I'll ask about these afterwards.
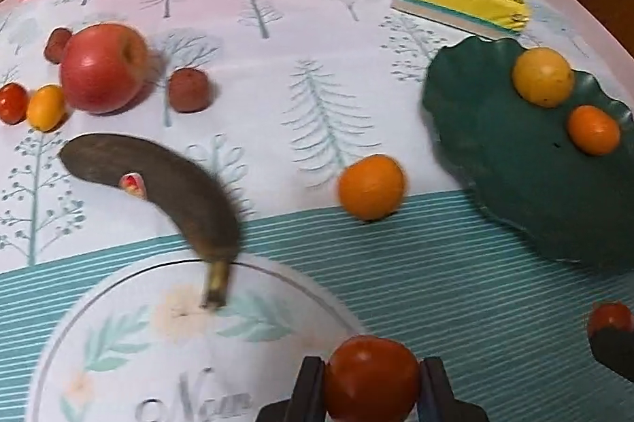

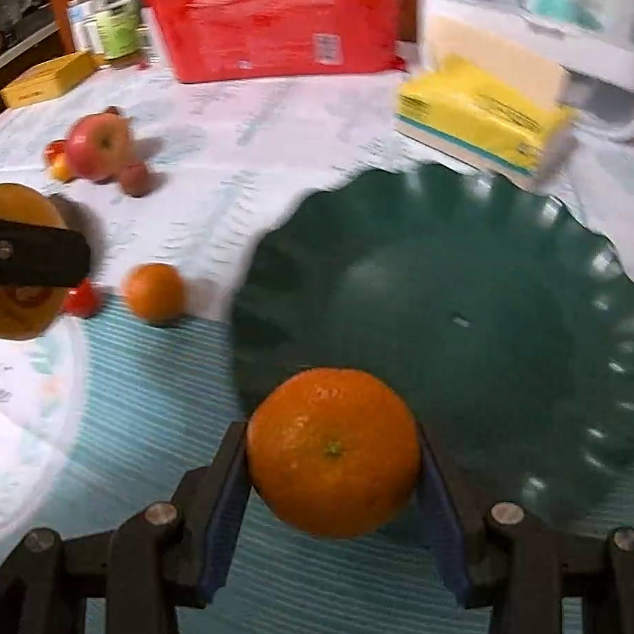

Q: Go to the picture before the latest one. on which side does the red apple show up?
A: Left
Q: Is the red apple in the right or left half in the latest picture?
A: Left
